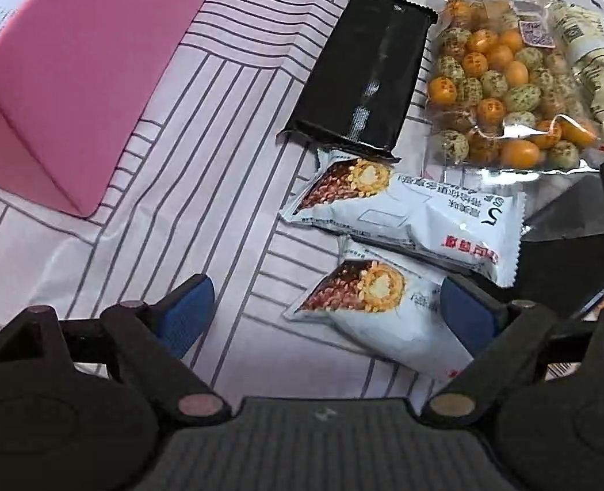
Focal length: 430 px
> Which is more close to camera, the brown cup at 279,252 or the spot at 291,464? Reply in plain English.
I can't answer that: there isn't a brown cup in the photo.
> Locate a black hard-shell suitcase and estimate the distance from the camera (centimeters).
No black hard-shell suitcase in view, so I can't say.
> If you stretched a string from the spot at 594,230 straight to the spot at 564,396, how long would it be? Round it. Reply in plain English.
Around 14cm.
